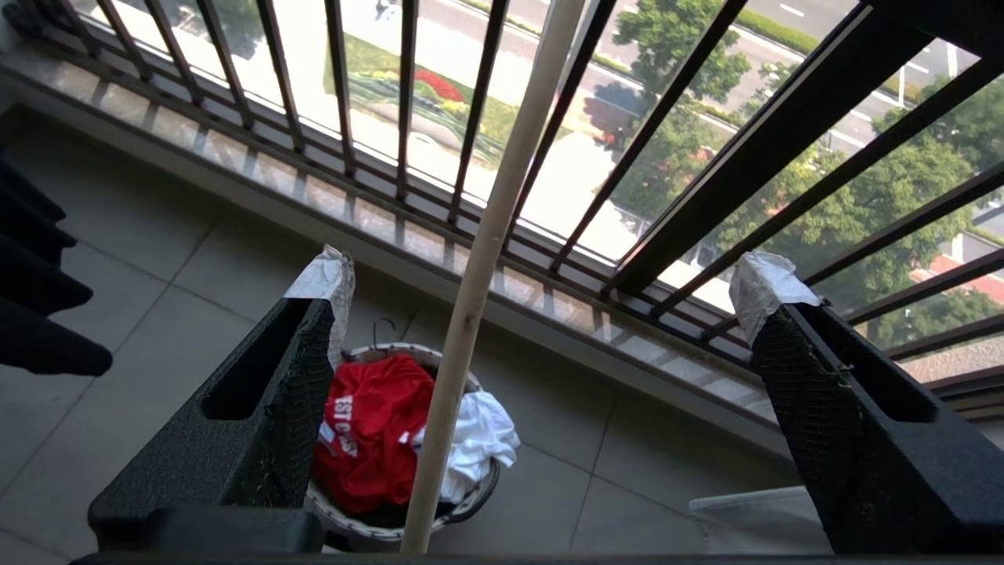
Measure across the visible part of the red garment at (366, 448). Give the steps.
Physical span ~ 26.7 cm
Edges: (353, 513), (385, 359)
Apparent span = sqrt((385 - 353)**2 + (513 - 359)**2) = 157 px
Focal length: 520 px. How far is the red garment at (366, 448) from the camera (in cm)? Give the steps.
Depth = focal length * physical span / apparent span = 520 * 26.7 / 157 = 88.4 cm
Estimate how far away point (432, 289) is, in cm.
128.1
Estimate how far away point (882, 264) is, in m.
0.783
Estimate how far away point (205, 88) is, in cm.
112.3
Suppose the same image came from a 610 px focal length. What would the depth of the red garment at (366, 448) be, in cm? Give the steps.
Depth = focal length * physical span / apparent span = 610 * 26.7 / 157 = 103.7 cm
